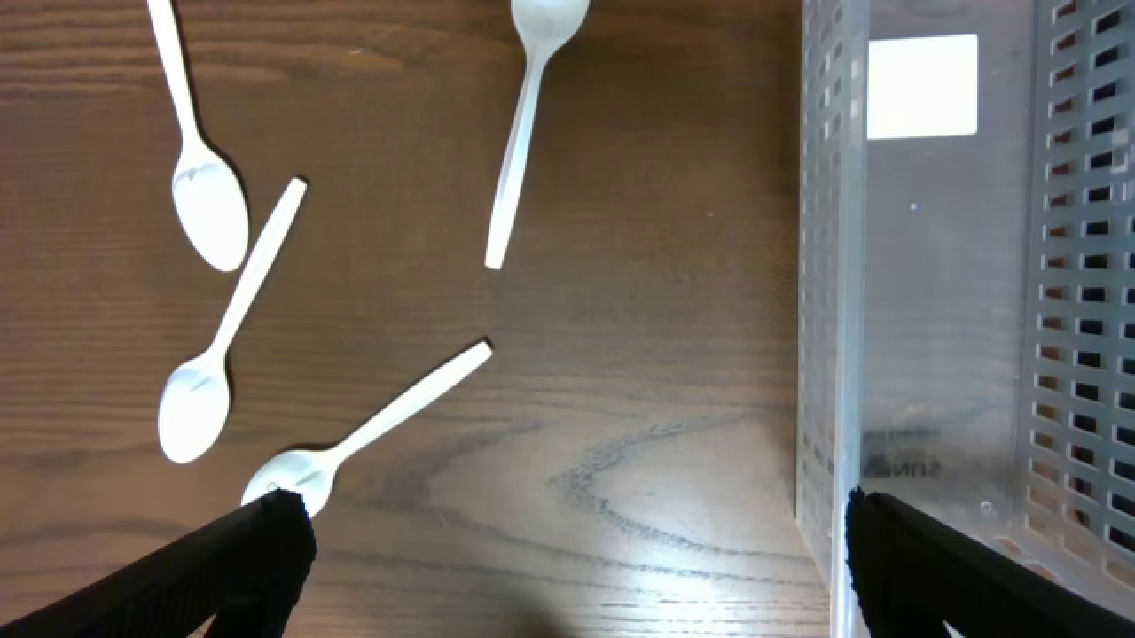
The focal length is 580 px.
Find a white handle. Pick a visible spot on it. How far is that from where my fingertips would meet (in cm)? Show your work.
Where the fingertips would meet: pixel (565, 524), depth ≈ 9.5 cm
White handle: pixel (273, 233), depth ≈ 29.7 cm
Forward = object depth - fingertip depth = 29.7 - 9.5 = 20.2 cm
Right of the fingertips ≈ -15.3 cm
Down from the fingertips ≈ -7.9 cm
Total distance = √(forward² + right² + down²) = √(20.2² + (-15.3)² + (-7.9)²) = 26.5 cm
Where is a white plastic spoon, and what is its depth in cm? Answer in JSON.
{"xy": [195, 396], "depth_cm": 30.6}
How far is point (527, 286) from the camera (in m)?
0.290
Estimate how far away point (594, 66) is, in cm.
27.9
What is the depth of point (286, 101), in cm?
29.2
